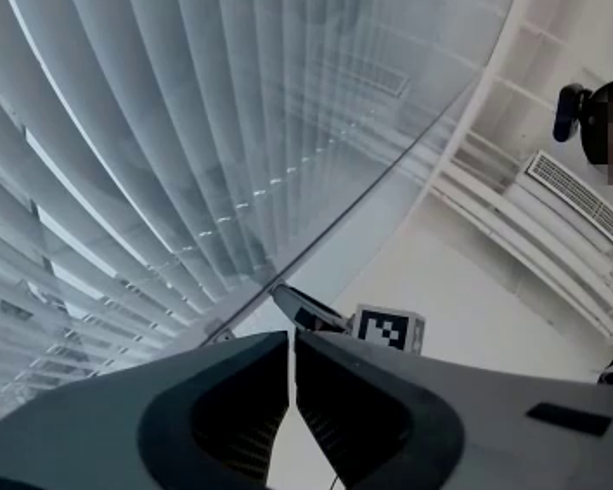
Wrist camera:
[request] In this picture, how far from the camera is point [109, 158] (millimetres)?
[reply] 102 millimetres
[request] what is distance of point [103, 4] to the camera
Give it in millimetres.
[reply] 55 millimetres
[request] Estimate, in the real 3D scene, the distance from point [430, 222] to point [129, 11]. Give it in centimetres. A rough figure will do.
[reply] 205 centimetres
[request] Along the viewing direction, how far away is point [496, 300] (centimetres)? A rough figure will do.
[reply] 165 centimetres
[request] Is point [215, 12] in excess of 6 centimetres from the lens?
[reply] yes
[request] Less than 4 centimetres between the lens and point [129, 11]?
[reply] no
